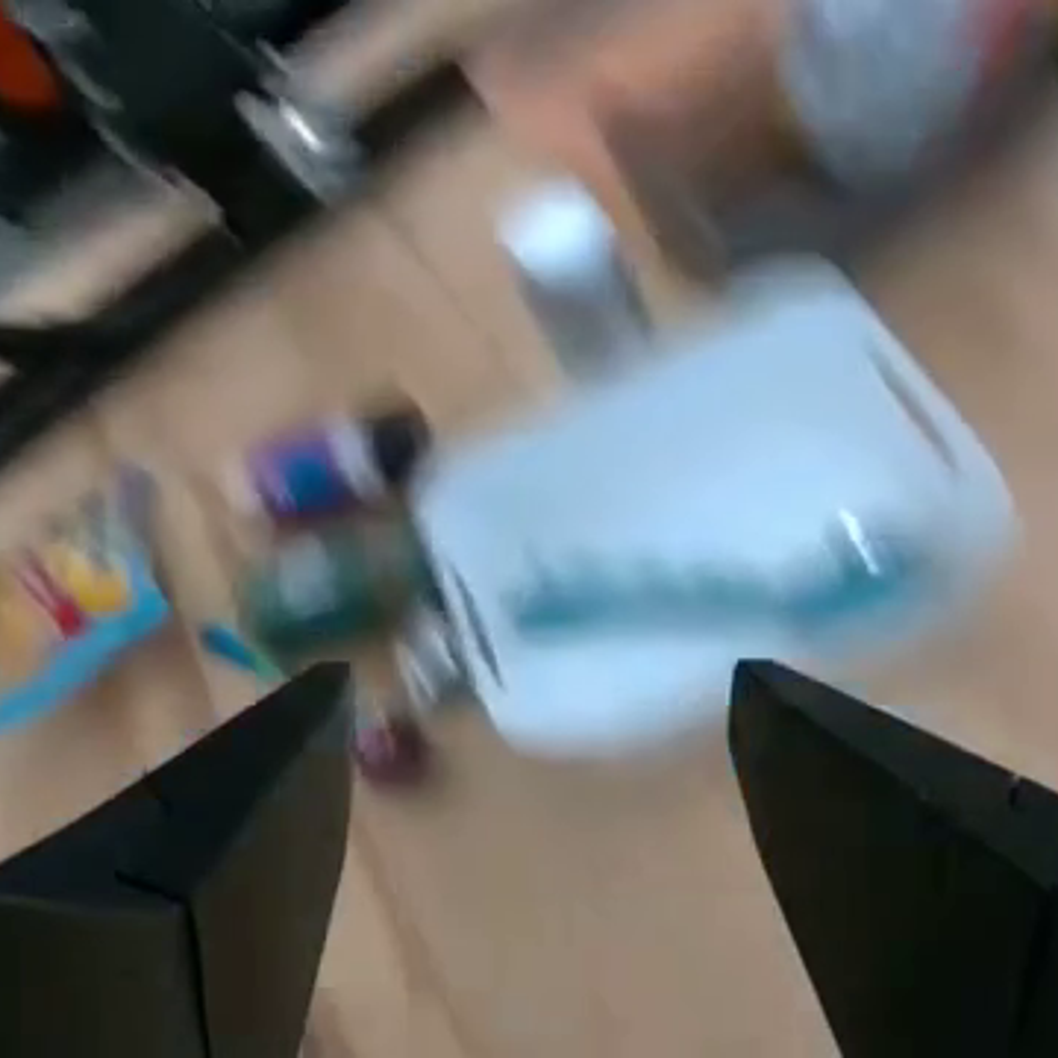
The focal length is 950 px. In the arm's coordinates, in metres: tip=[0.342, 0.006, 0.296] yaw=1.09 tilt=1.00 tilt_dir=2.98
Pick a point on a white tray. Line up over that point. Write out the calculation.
White tray: at (780, 424)
Spot straight below the gripper: (846, 992)
Error right in the image: about 0.022 m (as if seen from straight overhead; perspective puts the point's pixel left of the landing spot)
Error up in the image: about 0.238 m
Image right, in the arm's axes = (cos(yaw), sin(yaw)) = (cos(1.09), sin(1.09)) = (0.462, 0.887)
Image up, in the arm's axes = (-sin(yaw), cos(yaw)) = (-0.887, 0.462)
Move = error right * image right + error up * image up = 0.022 * (0.462, 0.887) + 0.238 * (-0.887, 0.462) = (-0.201, 0.129) m
Target = tip + move = (0.342, 0.006) + (-0.201, 0.129) = (0.141, 0.135) m
Distance to move = sqrt((-0.201)^2 + 0.129^2) = 0.239 m
Lined up to begin with (within 0.02 m)? 0.239 >= 0.02, so no
